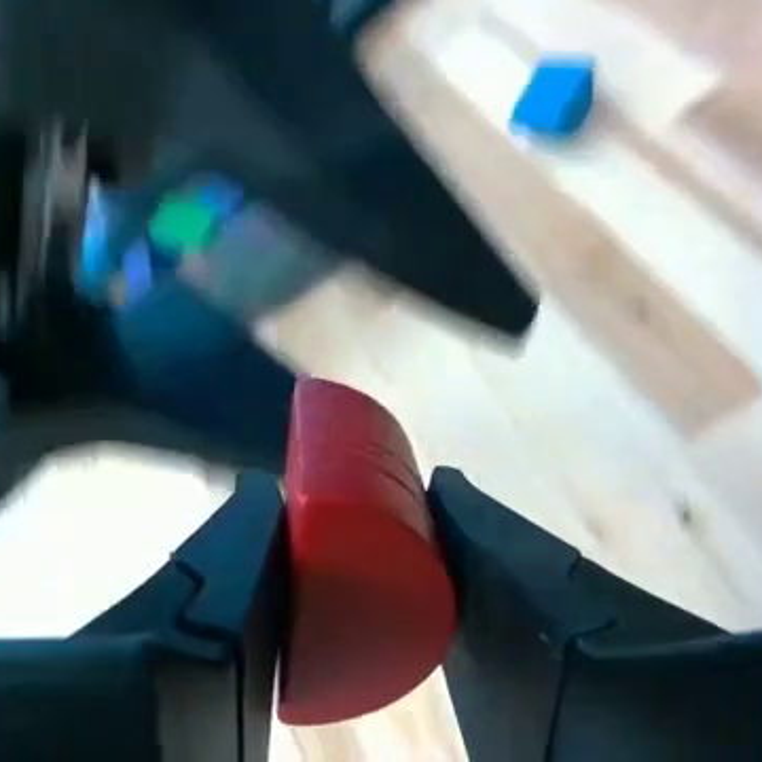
Suppose the blue block at x=553, y=109 is pushed on its right side, camera view. Does it slide toward the red half-round block at x=373, y=600? Answer in JSON. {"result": "yes"}
Which side of the red half-round block at x=373, y=600, right or left, should a spoon go if it must sit between the red half-round block at x=373, y=600 and the blue block at x=553, y=109 in the picture? Answer in JSON. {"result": "right"}
